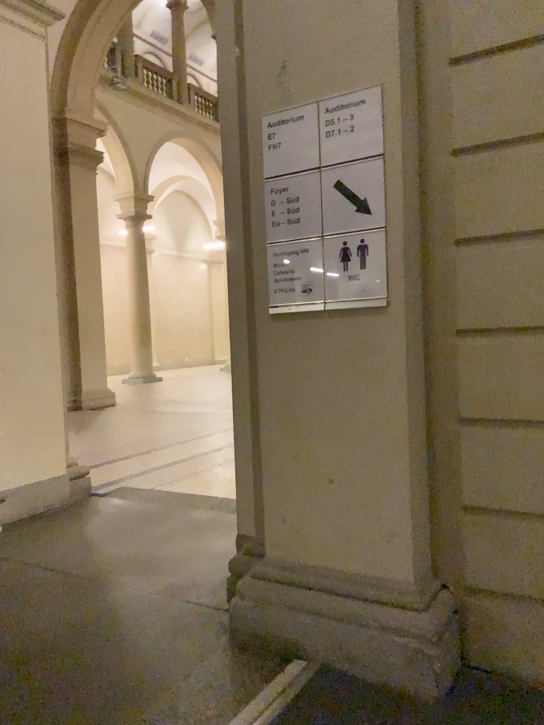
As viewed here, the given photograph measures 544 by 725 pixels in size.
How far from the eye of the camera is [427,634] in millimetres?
1789

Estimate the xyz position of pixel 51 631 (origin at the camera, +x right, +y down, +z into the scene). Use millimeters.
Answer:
(-814, 1026, 2229)

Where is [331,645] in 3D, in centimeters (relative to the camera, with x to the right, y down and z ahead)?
(19, 92, 191)

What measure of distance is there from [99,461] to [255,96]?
3.43m

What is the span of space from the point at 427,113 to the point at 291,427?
1128 millimetres

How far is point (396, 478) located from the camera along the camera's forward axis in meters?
1.89

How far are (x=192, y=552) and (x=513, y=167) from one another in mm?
2249

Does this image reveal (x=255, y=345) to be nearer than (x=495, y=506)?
No

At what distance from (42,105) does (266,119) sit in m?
2.45

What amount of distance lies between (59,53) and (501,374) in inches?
147

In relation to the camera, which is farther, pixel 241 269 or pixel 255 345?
pixel 241 269

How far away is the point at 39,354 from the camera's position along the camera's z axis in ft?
12.4

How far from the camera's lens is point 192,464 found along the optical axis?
15.8 feet

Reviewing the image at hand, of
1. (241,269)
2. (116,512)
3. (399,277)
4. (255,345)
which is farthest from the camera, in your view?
(116,512)

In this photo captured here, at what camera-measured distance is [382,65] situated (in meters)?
1.85

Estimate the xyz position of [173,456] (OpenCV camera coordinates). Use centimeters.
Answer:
(-81, 84, 500)

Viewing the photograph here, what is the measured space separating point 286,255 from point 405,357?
532mm

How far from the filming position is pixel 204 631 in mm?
2178

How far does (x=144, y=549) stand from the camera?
3.05 metres

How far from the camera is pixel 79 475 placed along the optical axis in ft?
13.0

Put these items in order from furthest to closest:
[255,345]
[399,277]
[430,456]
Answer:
[255,345] > [430,456] > [399,277]

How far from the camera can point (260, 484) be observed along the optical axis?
2.17 meters
